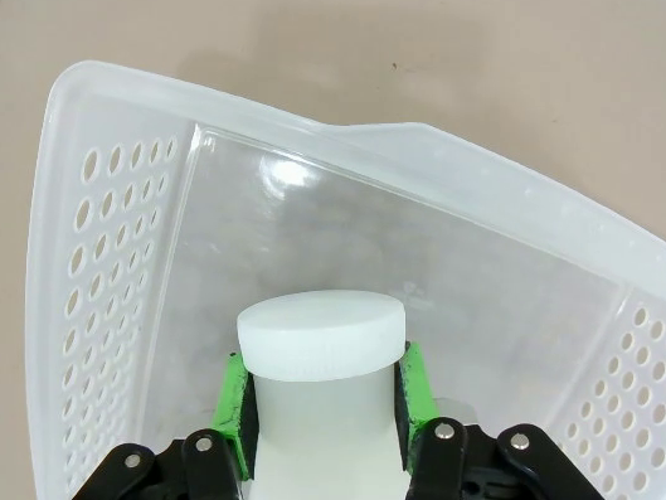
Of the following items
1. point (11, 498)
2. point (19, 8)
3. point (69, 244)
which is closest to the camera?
point (69, 244)

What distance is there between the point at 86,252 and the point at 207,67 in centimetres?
7.7

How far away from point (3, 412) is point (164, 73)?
7.68 inches

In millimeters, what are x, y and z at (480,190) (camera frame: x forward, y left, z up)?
(84, -28, 12)

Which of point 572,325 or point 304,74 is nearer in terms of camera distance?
point 304,74

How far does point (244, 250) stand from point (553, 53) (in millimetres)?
135

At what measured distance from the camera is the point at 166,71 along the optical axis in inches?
5.66

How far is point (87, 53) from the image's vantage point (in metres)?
0.140

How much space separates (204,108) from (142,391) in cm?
14.7

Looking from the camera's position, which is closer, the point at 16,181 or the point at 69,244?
the point at 69,244

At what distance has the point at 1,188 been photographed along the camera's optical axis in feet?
0.505

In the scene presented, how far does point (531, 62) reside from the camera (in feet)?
0.472

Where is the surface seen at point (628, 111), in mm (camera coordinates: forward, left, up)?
(148, -117, 56)

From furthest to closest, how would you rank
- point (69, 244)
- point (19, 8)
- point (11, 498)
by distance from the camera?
point (11, 498), point (19, 8), point (69, 244)

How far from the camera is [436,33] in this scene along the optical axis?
0.142 m

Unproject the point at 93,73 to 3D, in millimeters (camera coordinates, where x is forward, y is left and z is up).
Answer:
(73, 44, 34)

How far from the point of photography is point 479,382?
0.182m

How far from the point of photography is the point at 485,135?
152mm

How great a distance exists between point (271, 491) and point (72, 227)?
0.325 feet

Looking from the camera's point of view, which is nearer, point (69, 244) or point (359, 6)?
point (69, 244)

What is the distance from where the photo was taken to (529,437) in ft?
0.308

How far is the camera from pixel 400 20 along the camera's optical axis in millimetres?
140

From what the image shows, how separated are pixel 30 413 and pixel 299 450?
3.03 inches
